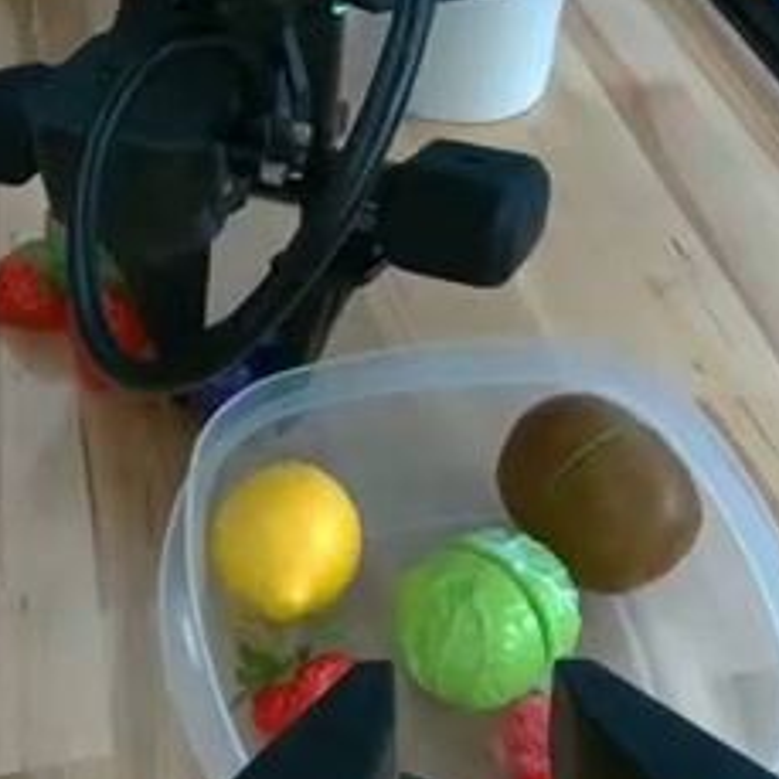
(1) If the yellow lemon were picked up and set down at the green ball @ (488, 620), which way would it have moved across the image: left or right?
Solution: right
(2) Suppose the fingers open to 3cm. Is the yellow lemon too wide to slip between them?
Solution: yes
